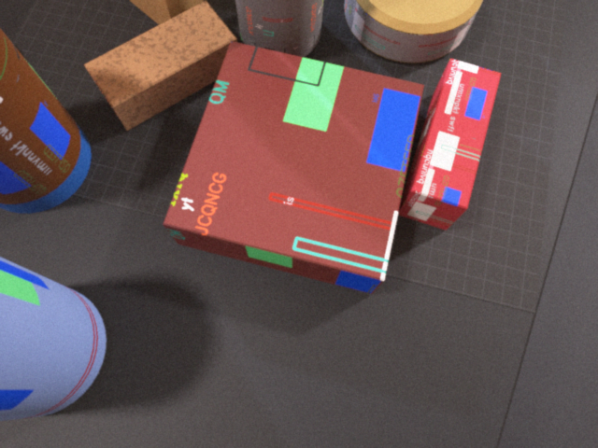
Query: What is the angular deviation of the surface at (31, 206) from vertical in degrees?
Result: 0°.
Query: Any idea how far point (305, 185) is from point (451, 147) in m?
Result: 0.081 metres.
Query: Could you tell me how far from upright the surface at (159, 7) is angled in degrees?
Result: 0°.
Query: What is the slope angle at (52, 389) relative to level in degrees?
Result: 90°.
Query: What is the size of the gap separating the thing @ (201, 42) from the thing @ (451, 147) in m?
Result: 0.123 metres.
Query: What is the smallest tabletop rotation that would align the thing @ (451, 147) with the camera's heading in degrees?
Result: 16°.
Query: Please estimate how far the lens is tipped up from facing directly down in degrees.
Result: 19°.
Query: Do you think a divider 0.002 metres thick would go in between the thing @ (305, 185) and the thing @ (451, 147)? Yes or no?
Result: Yes.
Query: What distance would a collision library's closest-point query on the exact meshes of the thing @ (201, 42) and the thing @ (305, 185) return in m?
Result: 0.006 metres.
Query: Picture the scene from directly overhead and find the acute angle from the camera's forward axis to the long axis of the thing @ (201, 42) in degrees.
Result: 52°.
